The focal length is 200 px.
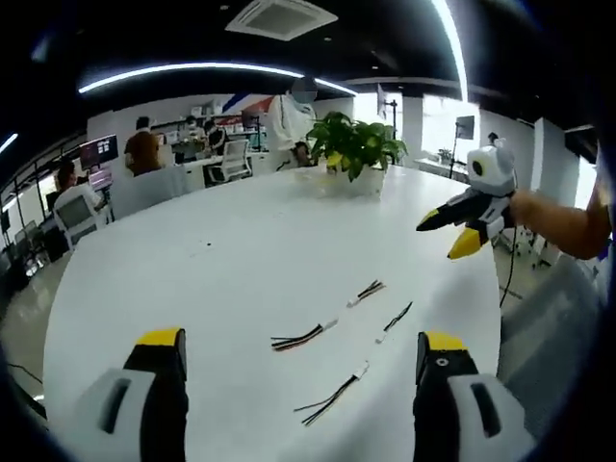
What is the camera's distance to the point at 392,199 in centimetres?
72.9

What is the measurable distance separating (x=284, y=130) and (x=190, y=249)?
1.245m

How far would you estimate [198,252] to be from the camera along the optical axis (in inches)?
16.04

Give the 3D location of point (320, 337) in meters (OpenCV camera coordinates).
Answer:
(0.017, 0.122, 0.233)

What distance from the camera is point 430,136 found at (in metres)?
3.862

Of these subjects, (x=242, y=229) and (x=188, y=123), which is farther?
(x=188, y=123)

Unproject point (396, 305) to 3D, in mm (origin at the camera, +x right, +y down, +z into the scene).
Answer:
(134, 99, 273)

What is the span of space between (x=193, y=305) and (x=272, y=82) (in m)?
5.954

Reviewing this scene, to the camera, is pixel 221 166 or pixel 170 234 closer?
pixel 170 234

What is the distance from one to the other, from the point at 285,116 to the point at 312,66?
3.973 meters

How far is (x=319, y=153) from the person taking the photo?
0.746 metres

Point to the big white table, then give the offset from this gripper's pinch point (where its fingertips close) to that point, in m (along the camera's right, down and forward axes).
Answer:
(192, 289), offset (-0.191, 0.035, 0.178)

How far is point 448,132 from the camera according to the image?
3493 mm

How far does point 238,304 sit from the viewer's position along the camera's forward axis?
0.280m

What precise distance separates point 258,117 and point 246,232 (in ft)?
13.877

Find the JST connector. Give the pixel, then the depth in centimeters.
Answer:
(361,369), 18.9 centimeters

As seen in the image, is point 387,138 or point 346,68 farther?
point 346,68

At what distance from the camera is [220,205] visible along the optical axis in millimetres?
690

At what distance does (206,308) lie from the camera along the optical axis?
268mm
